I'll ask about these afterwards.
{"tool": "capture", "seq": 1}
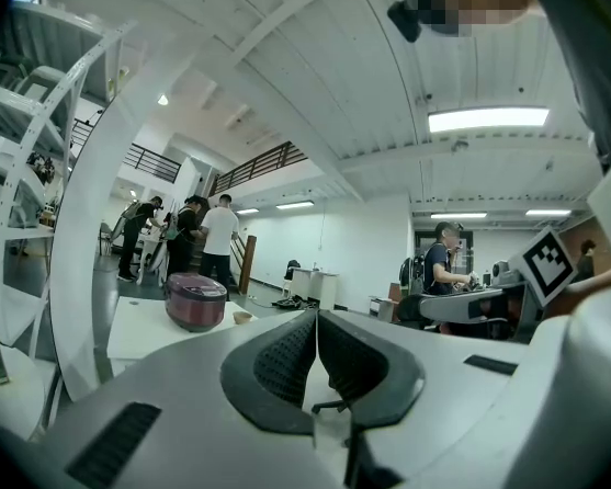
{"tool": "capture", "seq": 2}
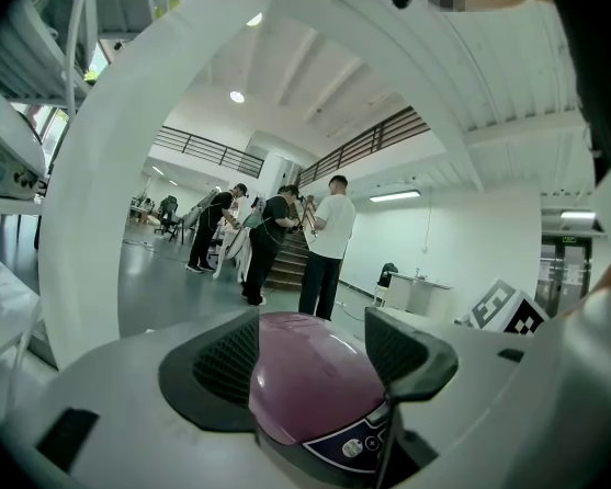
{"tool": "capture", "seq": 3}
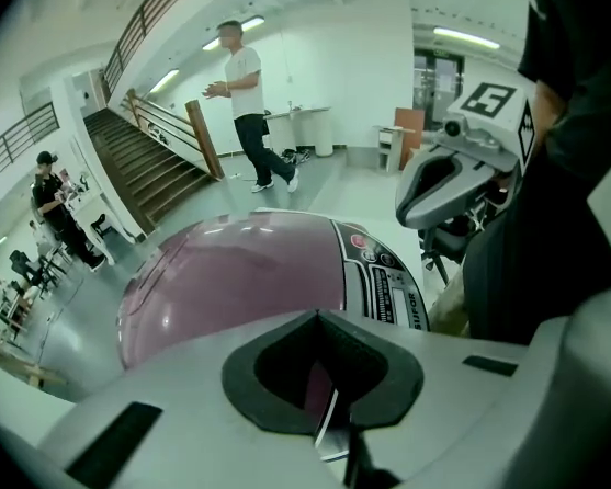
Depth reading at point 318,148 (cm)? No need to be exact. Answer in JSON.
{"result_cm": 238}
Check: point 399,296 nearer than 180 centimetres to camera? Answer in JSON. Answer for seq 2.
{"result": false}
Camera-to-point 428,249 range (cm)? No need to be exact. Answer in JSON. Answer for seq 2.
{"result_cm": 263}
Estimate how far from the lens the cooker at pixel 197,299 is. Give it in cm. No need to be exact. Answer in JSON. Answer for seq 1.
{"result_cm": 61}
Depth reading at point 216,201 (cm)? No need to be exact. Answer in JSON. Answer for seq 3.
{"result_cm": 191}
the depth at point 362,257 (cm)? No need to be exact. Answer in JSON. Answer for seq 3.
{"result_cm": 15}
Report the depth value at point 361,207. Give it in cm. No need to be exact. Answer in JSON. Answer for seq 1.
{"result_cm": 348}
